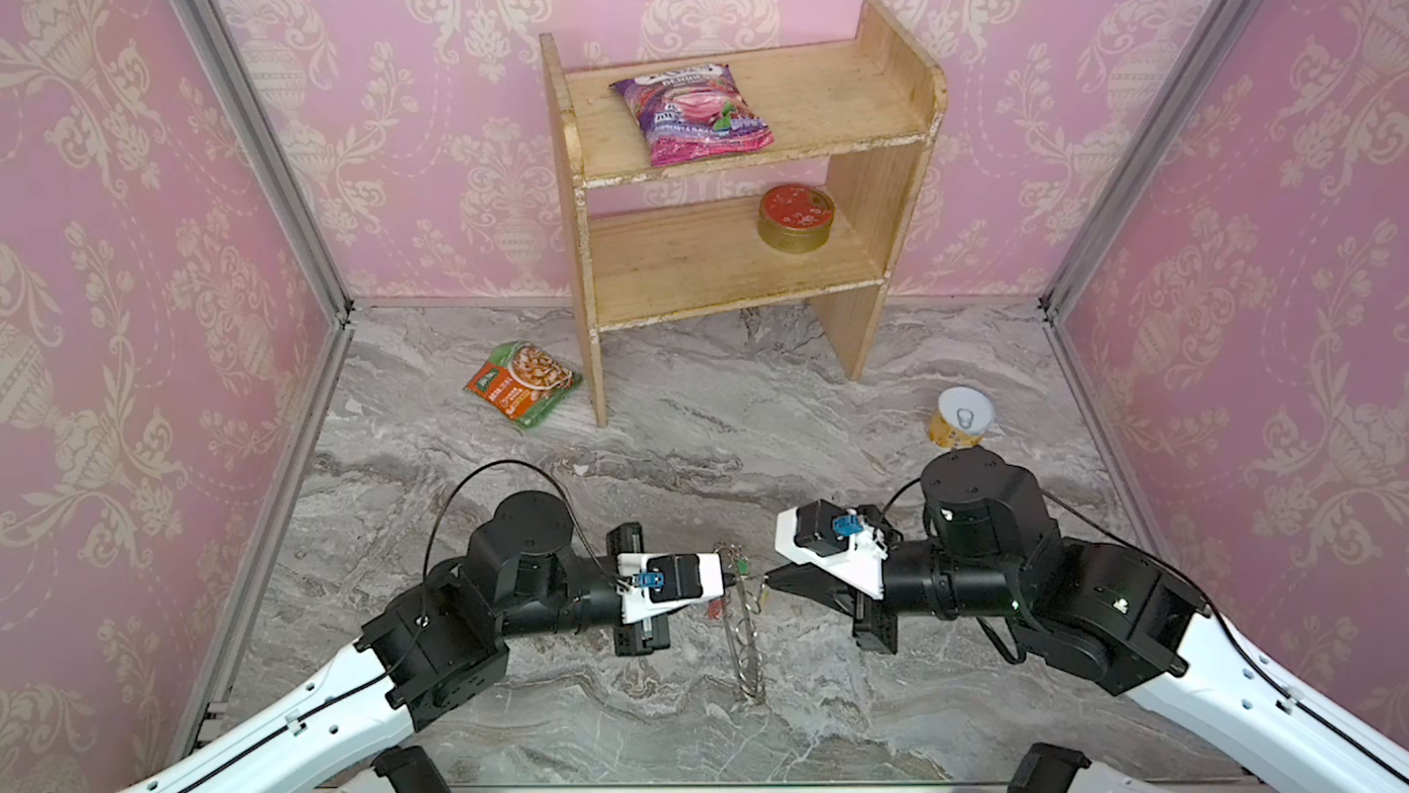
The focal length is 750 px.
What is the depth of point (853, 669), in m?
0.857
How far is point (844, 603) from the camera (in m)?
0.588
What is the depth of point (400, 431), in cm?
107.5
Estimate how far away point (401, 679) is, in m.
0.494
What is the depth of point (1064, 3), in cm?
89.6
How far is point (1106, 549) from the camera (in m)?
0.492
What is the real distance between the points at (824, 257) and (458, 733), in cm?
72.3
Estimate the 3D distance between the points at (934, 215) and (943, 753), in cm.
74.2
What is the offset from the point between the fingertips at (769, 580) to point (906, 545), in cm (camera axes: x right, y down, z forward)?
9.4, -4.6, -7.1
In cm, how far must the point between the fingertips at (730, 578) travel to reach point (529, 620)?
17.9
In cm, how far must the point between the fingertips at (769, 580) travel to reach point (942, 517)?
18.6
